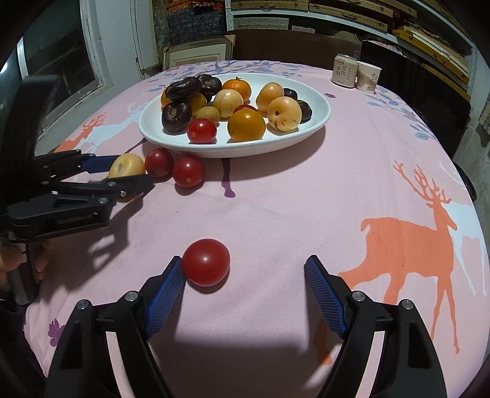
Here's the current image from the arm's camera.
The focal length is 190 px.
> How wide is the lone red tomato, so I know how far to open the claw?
About 3.0 cm.
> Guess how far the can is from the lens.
About 33.1 cm.
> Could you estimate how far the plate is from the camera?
About 17.8 cm.
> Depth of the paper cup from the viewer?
About 32.0 cm.
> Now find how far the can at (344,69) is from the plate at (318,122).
About 34.4 cm.
